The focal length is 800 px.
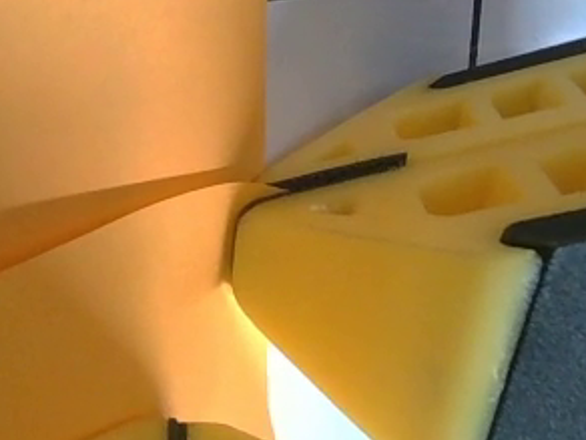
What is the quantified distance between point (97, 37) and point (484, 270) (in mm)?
47

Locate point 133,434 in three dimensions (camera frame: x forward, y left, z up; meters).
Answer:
(0.085, 0.017, -0.023)

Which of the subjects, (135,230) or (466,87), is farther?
(466,87)

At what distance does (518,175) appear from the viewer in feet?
0.316

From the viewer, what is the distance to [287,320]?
10.4cm

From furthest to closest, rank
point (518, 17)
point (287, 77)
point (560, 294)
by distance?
point (518, 17)
point (287, 77)
point (560, 294)

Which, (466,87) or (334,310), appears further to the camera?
(466,87)

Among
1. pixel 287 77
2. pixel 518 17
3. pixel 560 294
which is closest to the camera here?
pixel 560 294

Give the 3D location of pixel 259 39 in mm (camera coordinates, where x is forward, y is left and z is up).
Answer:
(106, 5, 24)

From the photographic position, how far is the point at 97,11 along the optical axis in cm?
8.2

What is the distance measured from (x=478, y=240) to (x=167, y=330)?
0.131 feet

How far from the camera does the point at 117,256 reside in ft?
0.298

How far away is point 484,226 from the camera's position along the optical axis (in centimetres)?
8.9

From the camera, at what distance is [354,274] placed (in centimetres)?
9.4

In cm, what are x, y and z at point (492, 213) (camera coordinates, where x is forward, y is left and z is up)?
(9.1, -2.1, 0.1)

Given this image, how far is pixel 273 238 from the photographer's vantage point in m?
0.101

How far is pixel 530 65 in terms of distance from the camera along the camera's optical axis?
121mm

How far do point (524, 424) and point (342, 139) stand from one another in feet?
0.151

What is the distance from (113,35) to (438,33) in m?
0.083

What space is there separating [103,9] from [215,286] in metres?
0.042

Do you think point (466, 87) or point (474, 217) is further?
point (466, 87)

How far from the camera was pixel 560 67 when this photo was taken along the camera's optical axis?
0.381 ft
